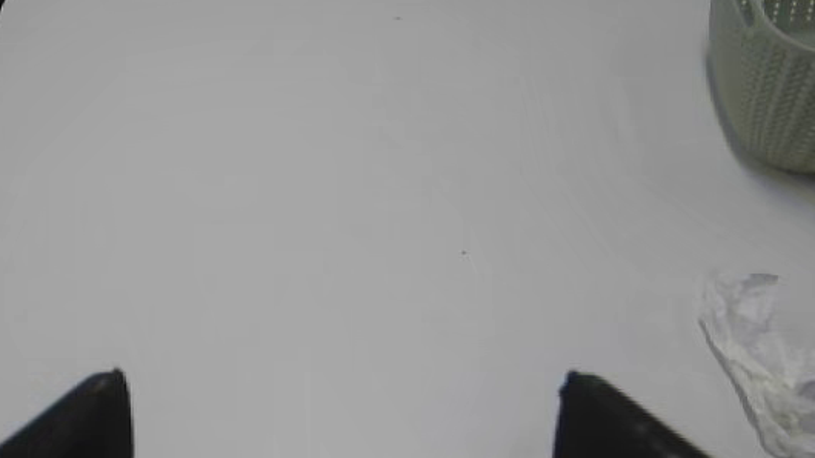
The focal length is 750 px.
Input: how far forward must the claw go to be level with the tissue
Give it in centimeters. No need to be exact. Just the number.
Output: 21
Input: Check: the tissue lies to the left of the end effector?
Output: no
